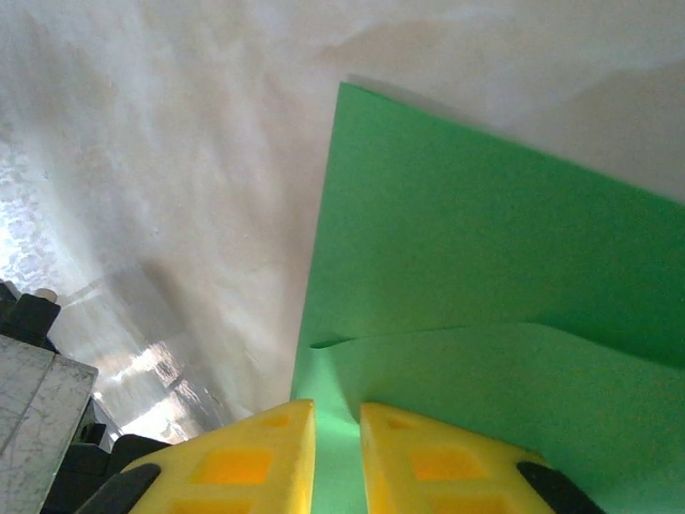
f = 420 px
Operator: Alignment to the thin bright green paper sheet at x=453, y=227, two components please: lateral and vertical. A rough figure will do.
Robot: right by 2 centimetres, up by 5 centimetres
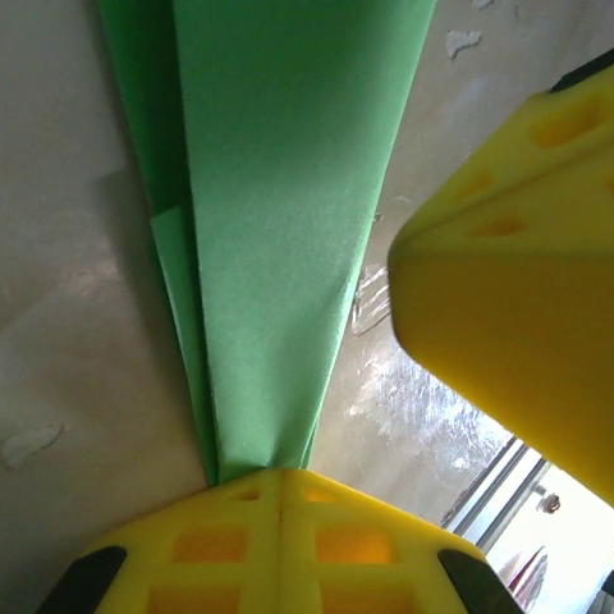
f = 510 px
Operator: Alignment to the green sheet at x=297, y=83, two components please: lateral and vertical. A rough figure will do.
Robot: right by 0 centimetres, up by 7 centimetres
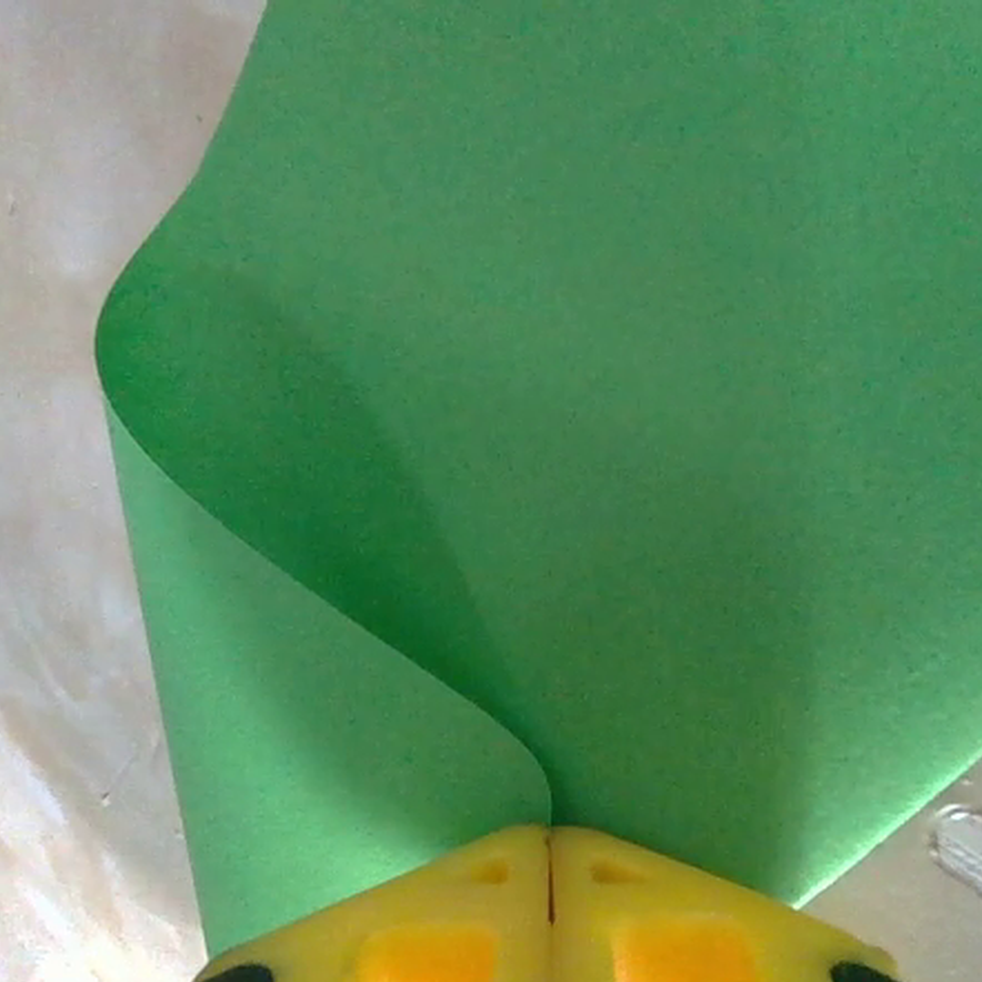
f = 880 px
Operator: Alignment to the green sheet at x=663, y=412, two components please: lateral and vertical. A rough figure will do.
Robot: right by 1 centimetre, up by 5 centimetres
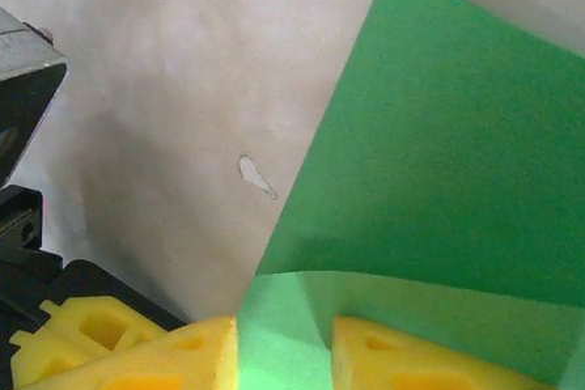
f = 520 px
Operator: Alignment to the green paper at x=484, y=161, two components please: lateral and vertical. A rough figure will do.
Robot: right by 3 centimetres, up by 4 centimetres
